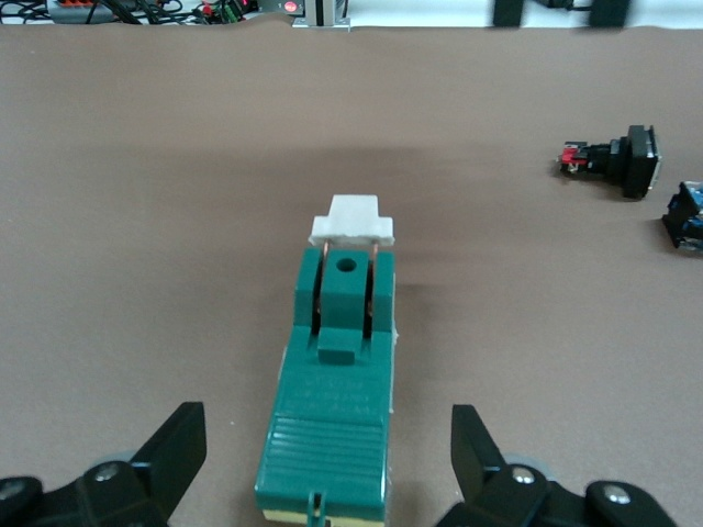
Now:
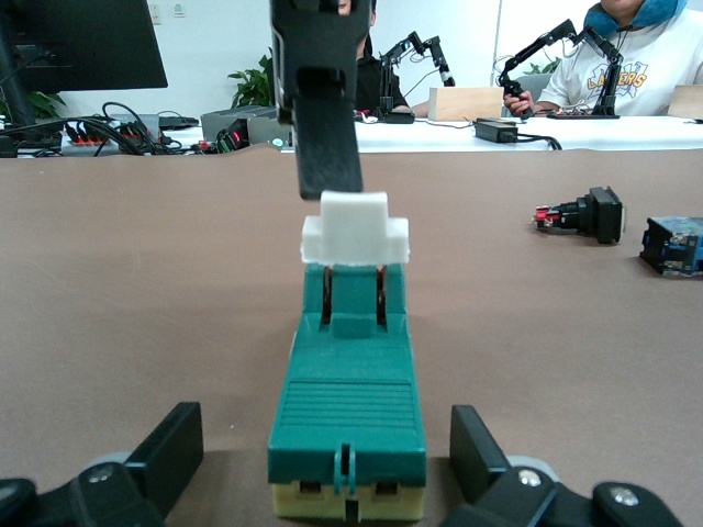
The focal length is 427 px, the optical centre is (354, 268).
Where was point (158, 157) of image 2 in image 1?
[157, 28]
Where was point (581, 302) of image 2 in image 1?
[581, 284]
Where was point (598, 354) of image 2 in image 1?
[578, 355]
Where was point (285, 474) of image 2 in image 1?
[269, 505]
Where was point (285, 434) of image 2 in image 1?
[268, 476]
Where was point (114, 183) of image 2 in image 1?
[113, 75]
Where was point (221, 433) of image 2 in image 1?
[223, 428]
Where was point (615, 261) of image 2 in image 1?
[633, 226]
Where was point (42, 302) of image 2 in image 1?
[57, 256]
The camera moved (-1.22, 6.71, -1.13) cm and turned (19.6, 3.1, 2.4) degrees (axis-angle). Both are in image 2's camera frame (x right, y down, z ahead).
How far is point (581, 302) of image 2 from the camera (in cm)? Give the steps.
In image 1: (581, 284)
Lens distortion: small
Corrected for the turn = (581, 284) rotated by (-19.6, -3.1, -2.4) degrees = (570, 426)
Disparity in y = 426 - 302 = 124 px
Pixels from centre = 426 - 268 = 158 px
Depth = (focal length * move down - pixels from centre * move ahead) / disparity = (427 * 6.71 - 158 * (-1.13)) / 124 = (2865.17 - (-178.54)) / 124 = 3043.71 / 124 = 24.5 cm
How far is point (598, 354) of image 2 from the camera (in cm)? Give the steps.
In image 1: (578, 355)
Lens distortion: small
Corrected for the turn = (578, 355) rotated by (-19.6, -3.1, -2.4) degrees = (584, 510)
Disparity in y = 510 - 354 = 156 px
Pixels from centre = 510 - 268 = 242 px
Depth = (focal length * move down - pixels from centre * move ahead) / disparity = (427 * 6.71 - 242 * (-1.13)) / 156 = (2865.17 - (-273.46)) / 156 = 3138.63 / 156 = 20.1 cm
